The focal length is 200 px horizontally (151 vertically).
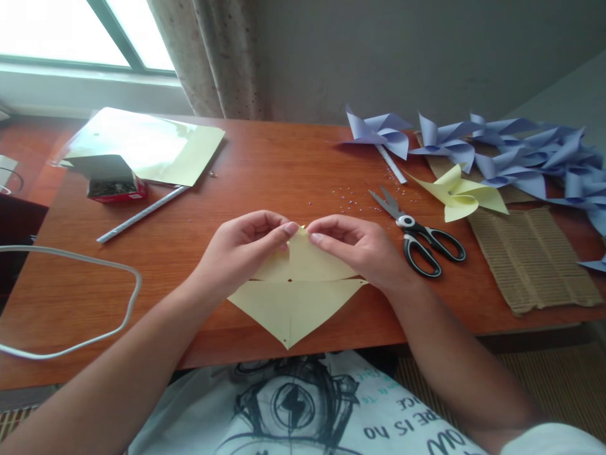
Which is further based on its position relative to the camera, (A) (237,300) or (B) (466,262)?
(B) (466,262)

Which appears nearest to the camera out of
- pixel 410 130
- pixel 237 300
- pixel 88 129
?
pixel 237 300

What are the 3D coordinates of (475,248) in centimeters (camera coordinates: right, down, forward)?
(28.6, 4.5, 33.8)

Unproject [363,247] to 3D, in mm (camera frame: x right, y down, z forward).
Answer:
(59, 27, 199)

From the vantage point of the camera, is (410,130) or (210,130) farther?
(410,130)

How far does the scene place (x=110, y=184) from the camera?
0.265m

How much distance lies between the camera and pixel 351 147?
0.375 meters

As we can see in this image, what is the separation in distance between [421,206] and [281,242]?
0.936 feet

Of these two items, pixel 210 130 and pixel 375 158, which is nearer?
pixel 210 130

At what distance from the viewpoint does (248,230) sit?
201 mm

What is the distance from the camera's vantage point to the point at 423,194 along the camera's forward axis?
36.0 cm

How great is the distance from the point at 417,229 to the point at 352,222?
0.546 ft

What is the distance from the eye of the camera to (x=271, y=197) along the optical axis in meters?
0.311

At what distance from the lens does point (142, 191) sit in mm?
268

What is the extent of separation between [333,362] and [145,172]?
456mm

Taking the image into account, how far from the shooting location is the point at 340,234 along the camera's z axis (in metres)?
0.255

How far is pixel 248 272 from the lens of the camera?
0.590 feet

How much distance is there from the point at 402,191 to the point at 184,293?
1.225ft

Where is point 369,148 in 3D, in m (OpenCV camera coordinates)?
(0.129, -0.202, 0.384)

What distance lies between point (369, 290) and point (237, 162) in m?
0.332

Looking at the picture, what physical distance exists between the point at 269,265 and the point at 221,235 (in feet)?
0.278

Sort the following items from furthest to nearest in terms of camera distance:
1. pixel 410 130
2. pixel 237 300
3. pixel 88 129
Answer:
pixel 410 130, pixel 88 129, pixel 237 300

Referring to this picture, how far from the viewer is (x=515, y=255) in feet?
1.121
